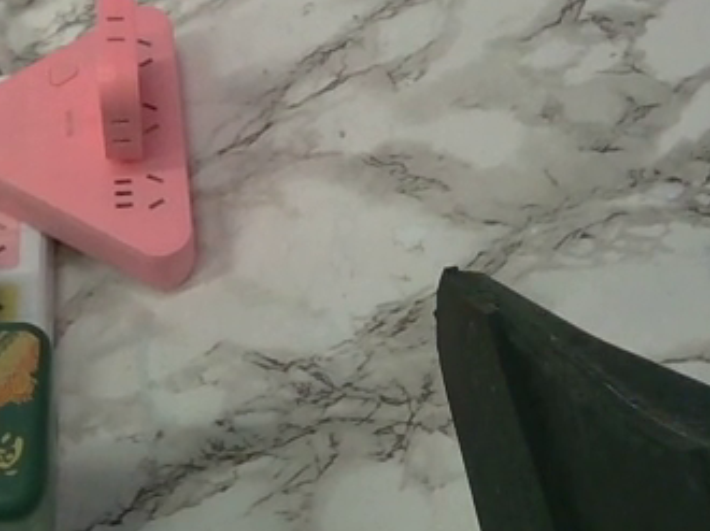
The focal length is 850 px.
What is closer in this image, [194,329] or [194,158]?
[194,329]

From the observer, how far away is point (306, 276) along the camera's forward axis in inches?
14.50

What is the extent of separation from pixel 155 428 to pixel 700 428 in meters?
0.299

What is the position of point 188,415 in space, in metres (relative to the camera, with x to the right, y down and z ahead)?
(-0.070, 0.063, 0.354)

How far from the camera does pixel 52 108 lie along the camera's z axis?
377 millimetres

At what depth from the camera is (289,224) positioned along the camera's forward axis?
382 millimetres

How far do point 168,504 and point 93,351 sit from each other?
81 millimetres

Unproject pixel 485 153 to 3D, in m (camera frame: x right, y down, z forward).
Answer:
(0.055, -0.049, 0.373)

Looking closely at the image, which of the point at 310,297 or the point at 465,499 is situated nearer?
the point at 465,499

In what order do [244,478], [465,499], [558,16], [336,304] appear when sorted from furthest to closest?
[558,16], [336,304], [244,478], [465,499]

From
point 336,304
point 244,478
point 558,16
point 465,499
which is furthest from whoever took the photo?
point 558,16

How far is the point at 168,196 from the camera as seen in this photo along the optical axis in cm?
36.7

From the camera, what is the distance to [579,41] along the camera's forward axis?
385mm

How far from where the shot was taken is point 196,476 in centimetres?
34.2

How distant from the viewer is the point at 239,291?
37.3 cm

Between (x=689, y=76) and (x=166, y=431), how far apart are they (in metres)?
0.262

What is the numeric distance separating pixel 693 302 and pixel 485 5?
169 mm

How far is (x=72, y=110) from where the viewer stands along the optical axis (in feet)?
1.241

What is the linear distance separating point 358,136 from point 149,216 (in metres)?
0.104

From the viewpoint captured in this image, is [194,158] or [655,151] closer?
[655,151]

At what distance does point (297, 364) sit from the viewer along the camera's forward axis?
35.2 centimetres

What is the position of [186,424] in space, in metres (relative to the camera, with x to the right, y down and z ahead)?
(-0.071, 0.066, 0.353)

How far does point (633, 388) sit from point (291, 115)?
0.328 m
